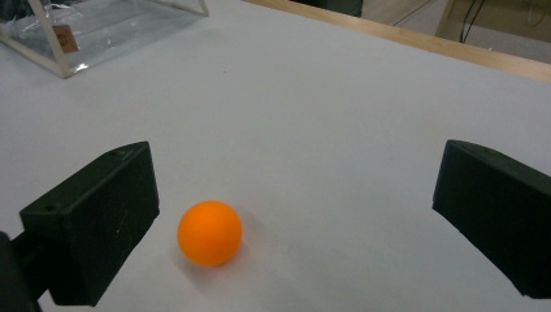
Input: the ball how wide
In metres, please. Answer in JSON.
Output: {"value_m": 0.039}
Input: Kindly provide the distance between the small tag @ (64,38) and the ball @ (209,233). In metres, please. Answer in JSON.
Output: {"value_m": 0.334}
